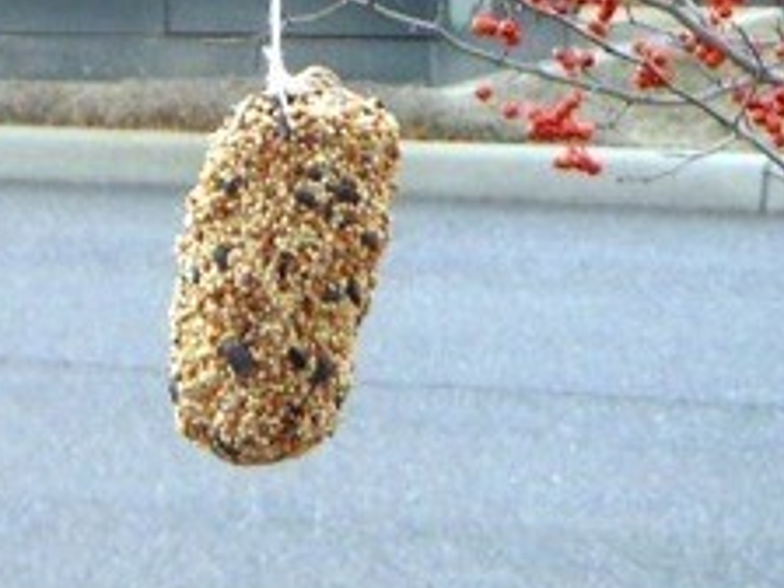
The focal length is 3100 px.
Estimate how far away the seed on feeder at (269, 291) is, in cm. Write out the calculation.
Endpoints: (325, 69), (224, 461)
Actual size ≈ 28.3 cm
Size in the image = √((325 − 224)² + (461 − 69)²) = 405 px
Distance = focal length × actual size ÷ size in the image = 3100 × 28.3 ÷ 405 = 216.6 cm
